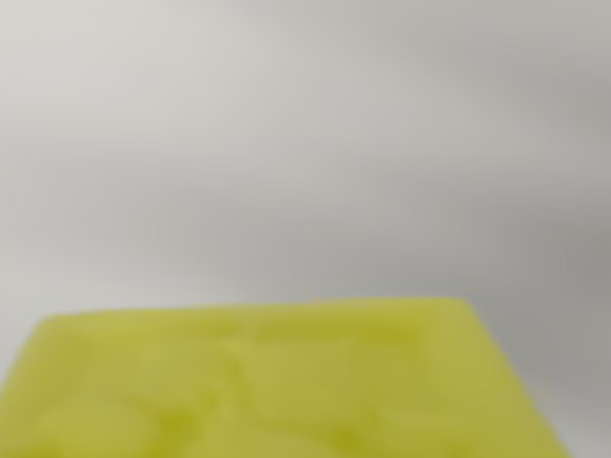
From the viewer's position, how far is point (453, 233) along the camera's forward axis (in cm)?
30.5

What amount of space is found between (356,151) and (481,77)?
0.043 metres

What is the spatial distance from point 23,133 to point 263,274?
0.087 meters

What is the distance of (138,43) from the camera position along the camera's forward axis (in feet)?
0.947

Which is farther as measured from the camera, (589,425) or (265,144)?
(589,425)

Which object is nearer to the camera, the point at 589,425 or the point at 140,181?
the point at 140,181

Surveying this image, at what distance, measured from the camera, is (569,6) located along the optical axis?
11.44 inches

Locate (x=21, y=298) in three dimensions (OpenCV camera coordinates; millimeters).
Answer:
(-93, 23, 305)

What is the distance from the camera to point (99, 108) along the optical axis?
0.292 meters

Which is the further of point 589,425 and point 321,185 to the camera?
point 589,425

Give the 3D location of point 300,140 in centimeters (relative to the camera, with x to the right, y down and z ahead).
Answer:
(-0.2, -2.7, 29.7)

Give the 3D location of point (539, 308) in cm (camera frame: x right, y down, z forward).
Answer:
(7.6, 2.6, 31.1)

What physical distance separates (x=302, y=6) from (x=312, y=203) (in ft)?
0.196

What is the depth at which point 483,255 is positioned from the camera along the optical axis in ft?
1.006

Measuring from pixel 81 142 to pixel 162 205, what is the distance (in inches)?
1.25

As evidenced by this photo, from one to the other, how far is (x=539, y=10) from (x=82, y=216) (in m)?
0.153

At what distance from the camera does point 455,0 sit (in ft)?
0.948

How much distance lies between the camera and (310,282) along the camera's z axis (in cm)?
30.7

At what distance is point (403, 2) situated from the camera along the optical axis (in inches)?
11.37

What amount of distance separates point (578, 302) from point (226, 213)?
0.118 metres

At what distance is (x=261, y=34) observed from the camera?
11.39 inches
